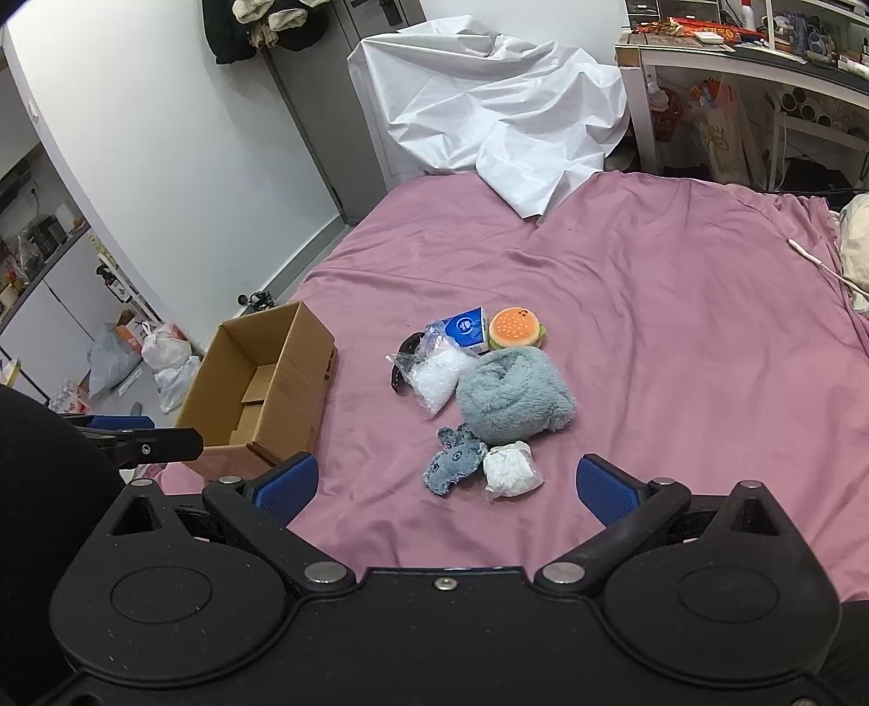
1. Judging by the image, how wide do you think the grey plush @ column 514, row 395 is?
A: 0.090 metres
B: 0.180 metres
A
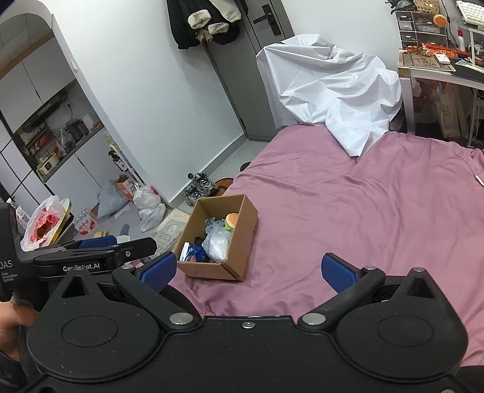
2. Judging by the image, how wide do you think the cardboard box @ column 232, row 269 is?
A: 0.093 metres
B: 0.023 metres
C: 0.047 metres
D: 0.187 metres
D
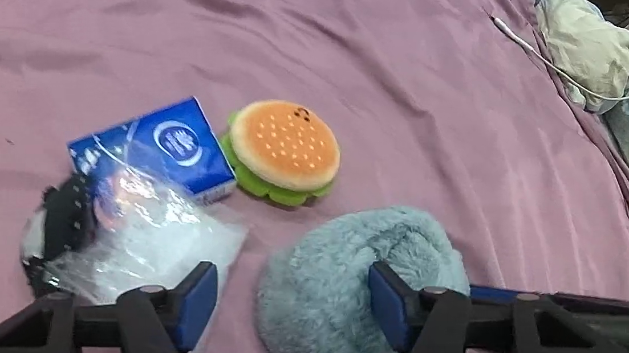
3. Judging by the image, how wide do you think the burger toy is?
A: 0.061 metres
B: 0.040 metres
C: 0.026 metres
A
